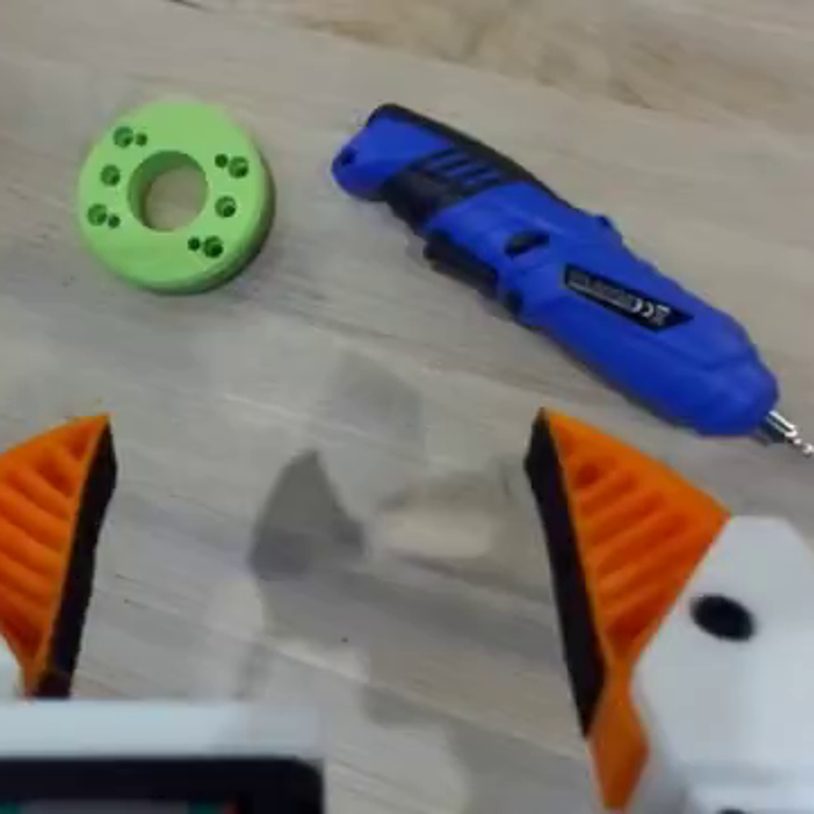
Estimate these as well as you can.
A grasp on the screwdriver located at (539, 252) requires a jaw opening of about 0.05 m.
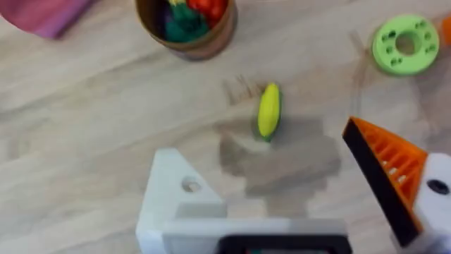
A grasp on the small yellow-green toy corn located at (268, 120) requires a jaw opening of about 0.04 m.
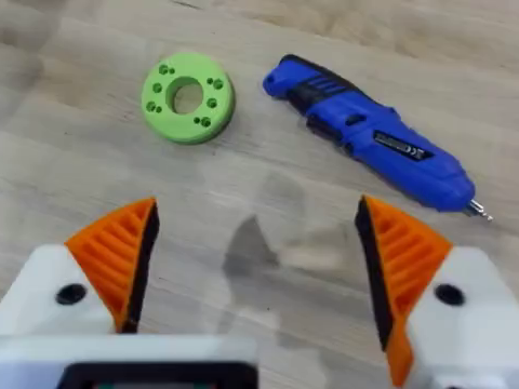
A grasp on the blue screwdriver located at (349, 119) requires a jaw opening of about 0.05 m.
